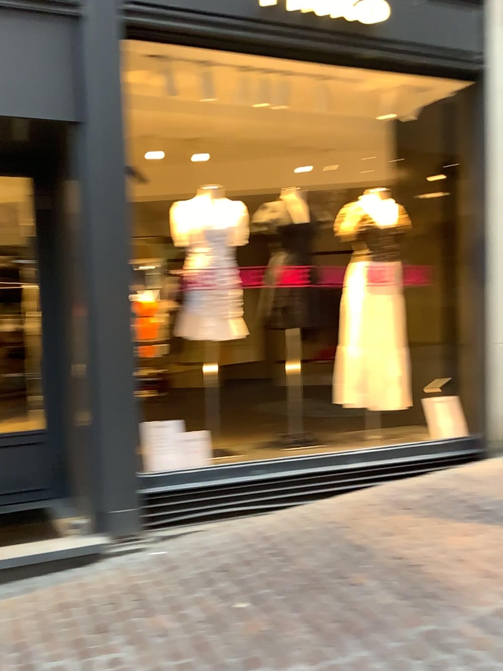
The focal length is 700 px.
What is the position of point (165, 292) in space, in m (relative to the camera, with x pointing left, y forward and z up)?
(0.53, 4.34, 0.26)

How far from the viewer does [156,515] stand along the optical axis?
404 centimetres

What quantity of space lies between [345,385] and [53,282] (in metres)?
2.13

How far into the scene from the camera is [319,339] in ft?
16.0

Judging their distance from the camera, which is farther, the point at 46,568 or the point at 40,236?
the point at 40,236

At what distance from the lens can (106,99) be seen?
12.3ft

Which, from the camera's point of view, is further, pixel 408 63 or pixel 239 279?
pixel 408 63

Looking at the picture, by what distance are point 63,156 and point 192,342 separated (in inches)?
52.4

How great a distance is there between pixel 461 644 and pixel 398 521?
4.27ft

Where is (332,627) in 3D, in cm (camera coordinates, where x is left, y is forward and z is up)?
(-31, 272, -114)

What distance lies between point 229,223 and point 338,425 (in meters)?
1.56

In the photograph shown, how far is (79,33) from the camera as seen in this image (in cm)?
373

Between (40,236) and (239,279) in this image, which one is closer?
(239,279)

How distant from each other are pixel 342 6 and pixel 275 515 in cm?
308

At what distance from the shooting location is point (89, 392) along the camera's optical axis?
3826 millimetres

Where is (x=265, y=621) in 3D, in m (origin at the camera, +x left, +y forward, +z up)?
(-0.06, 2.83, -1.16)

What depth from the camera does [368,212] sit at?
16.1 ft

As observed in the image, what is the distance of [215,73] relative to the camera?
4401 mm

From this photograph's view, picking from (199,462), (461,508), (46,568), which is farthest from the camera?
(199,462)

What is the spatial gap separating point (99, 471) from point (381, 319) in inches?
85.8

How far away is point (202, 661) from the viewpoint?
2.56m

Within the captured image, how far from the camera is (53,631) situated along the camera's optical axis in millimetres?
2886

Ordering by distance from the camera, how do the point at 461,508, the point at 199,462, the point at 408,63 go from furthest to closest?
1. the point at 408,63
2. the point at 199,462
3. the point at 461,508
